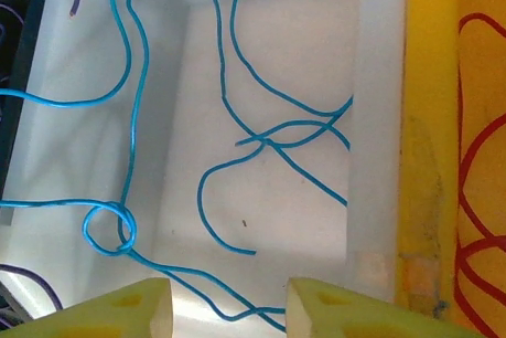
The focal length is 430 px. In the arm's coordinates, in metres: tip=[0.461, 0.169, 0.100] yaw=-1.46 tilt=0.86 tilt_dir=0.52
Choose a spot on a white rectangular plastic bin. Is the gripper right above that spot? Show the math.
White rectangular plastic bin: pixel (322, 2)
Going straight down, the gripper lands at: (321, 289)
Error right in the picture ≈ 0.011 m
Error up in the picture ≈ 0.119 m
Picture right, in the arm's axes = (cos(yaw), sin(yaw)) = (cos(-1.46), sin(-1.46)) = (0.111, -0.994)
Picture up, in the arm's axes = (-sin(yaw), cos(yaw)) = (0.994, 0.111)
Move = error right × picture right + error up × picture up = 0.011 × (0.111, -0.994) + 0.119 × (0.994, 0.111) = (0.120, 0.002) m
Target = tip + move = (0.461, 0.169) + (0.120, 0.002) = (0.581, 0.171) m
Length of the move = √(0.120² + 0.002²) = 0.120 m
Lined up (within 0.02 m)? 0.120 ≥ 0.02, so no
